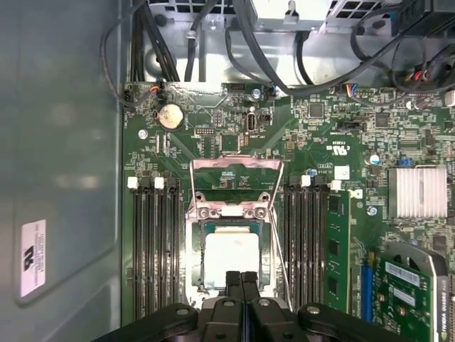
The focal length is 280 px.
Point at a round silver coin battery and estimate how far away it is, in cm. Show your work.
Position in the image: (170, 115)
Opposite edges: (161, 107), (180, 125)
Apparent span = √((180 - 161)² + (125 - 107)²) = 26 px
Actual span ≈ 2.1 cm
Depth = focal length × actual span / apparent span = 280 × 2.1 / 26 = 22.6 cm
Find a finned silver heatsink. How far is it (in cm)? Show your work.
Position in the image: (418, 191)
Opposite edges: (389, 192), (446, 192)
Apparent span = 446 - 389 = 57 px
Actual span ≈ 4.7 cm
Depth = focal length × actual span / apparent span = 280 × 4.7 / 57 = 23.1 cm
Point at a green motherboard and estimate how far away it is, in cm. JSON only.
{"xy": [306, 143], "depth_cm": 24.0}
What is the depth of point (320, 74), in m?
0.254
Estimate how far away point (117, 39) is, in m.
0.223
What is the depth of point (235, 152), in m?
0.235
